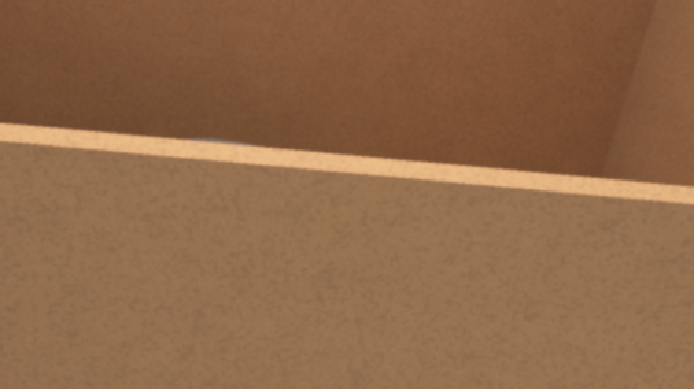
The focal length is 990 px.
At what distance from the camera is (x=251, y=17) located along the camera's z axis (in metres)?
0.532

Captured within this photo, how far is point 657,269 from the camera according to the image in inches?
10.52

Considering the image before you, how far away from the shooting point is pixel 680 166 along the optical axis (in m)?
0.493

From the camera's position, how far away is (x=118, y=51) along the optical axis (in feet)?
1.768

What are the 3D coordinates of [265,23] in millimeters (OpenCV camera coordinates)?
(-44, -92, 535)

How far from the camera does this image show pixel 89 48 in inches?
21.14

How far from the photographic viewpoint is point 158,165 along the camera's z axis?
243 millimetres

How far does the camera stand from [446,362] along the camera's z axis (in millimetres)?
282

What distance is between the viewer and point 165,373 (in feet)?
0.917

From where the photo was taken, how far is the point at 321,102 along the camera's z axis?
0.562m
